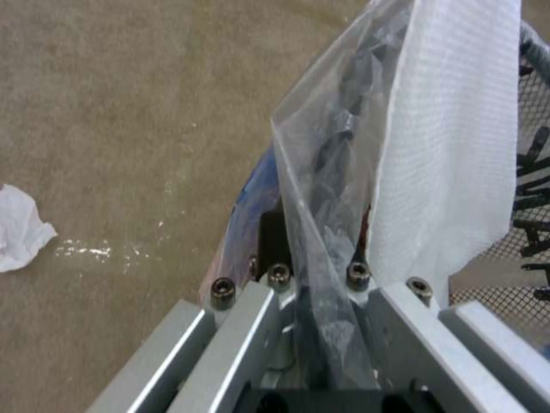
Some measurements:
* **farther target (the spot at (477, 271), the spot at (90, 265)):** The spot at (90, 265)
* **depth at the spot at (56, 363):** 371 mm
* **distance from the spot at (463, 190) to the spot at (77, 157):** 557 mm
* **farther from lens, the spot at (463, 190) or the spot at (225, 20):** The spot at (225, 20)
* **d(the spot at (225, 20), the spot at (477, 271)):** 692 mm
